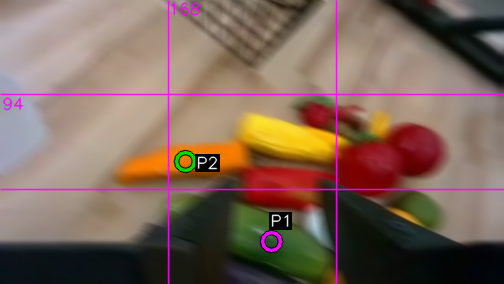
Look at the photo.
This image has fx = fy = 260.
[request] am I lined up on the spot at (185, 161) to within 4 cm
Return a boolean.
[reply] false
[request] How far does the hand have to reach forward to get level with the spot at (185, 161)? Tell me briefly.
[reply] 12.1 cm forward.
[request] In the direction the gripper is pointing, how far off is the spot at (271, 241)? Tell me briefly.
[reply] Around 8.6 cm forward.
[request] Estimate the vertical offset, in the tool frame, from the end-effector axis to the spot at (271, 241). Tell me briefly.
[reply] Should be 10.2 cm down.
